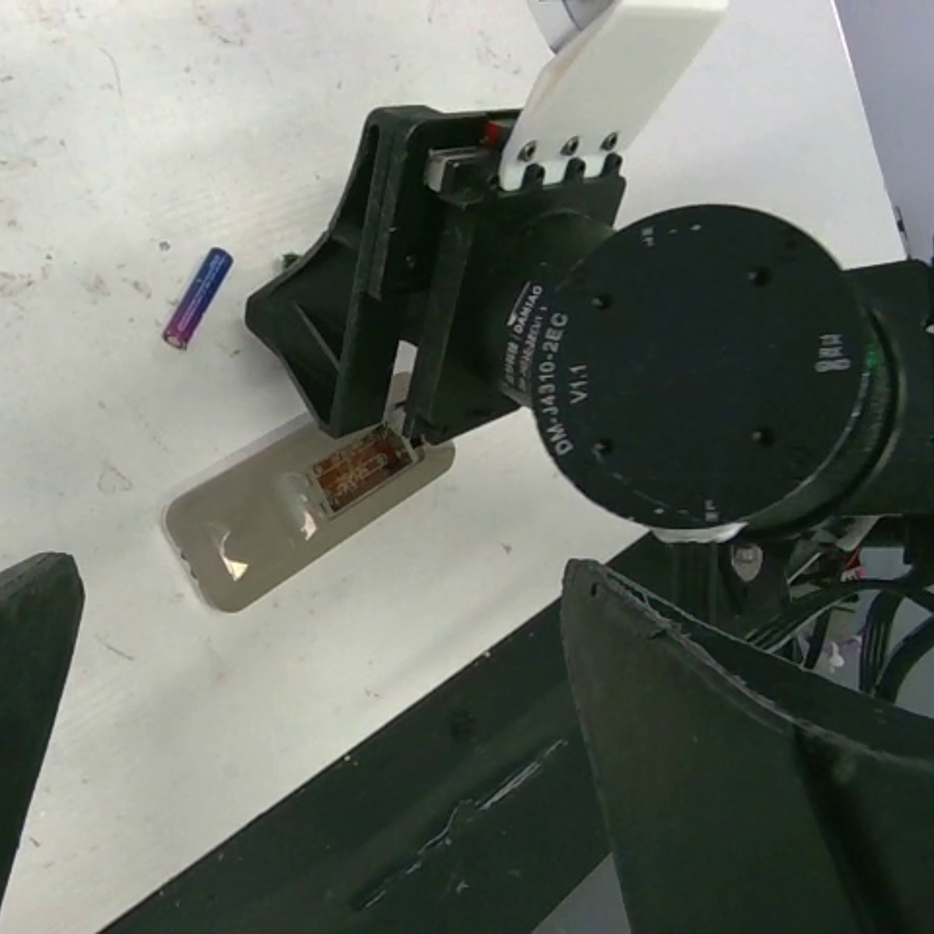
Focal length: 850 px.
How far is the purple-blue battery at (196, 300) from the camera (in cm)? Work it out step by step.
Actual span ≈ 4.4 cm
Endpoints: (171, 345), (224, 252)
Apparent span = √((224 − 171)² + (345 − 252)²) = 107 px
Depth = focal length × actual span ÷ apparent span = 850 × 4.4 ÷ 107 = 35.0 cm
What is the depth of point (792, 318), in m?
0.14
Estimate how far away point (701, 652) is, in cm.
9.7
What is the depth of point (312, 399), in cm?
29.2
